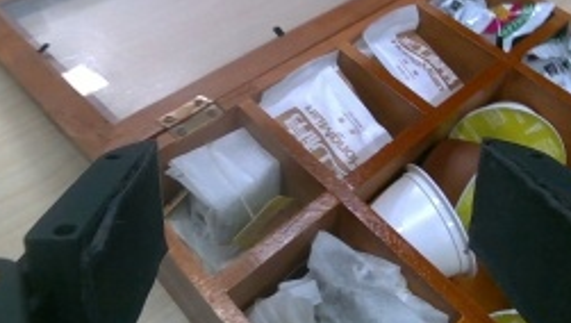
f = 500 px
What's the depth to the teabag at [228, 178]? Answer: 19.7 centimetres.
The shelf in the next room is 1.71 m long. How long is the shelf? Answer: The shelf is 1.71 m long.
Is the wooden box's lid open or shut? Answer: The wooden box's lid is open.
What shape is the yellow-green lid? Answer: The yellow-green lid is round.
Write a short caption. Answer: A gripper hovers over a divided wooden box of packets, tea bags and small tubs.
Depth reading at the spot at pixel [244, 196]? Answer: 19.3 centimetres.
Checking: how far is the spot at pixel [431, 271] from my camera right now? Answer: 17.7 centimetres.
Determine the distance from the teabag at [228, 178] to the spot at pixel [260, 312]. Answer: 5.2 centimetres.
